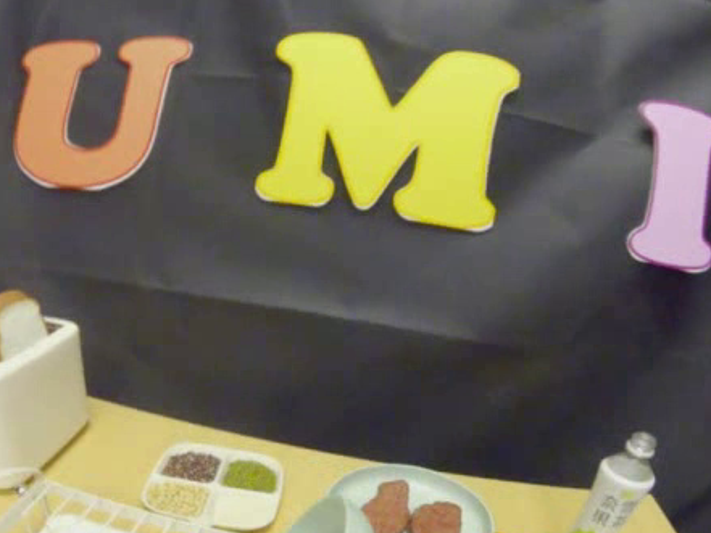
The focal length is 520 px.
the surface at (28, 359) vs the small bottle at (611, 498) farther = the surface at (28, 359)
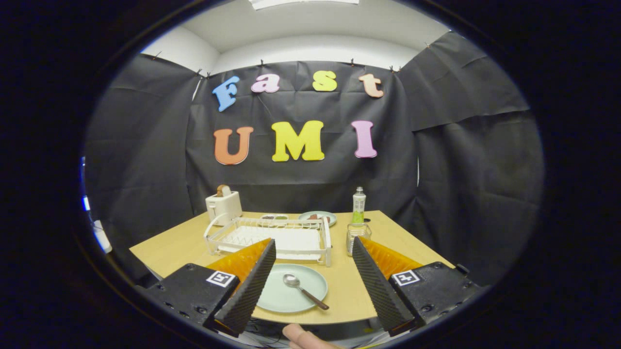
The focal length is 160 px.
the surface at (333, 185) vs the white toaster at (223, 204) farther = the surface at (333, 185)
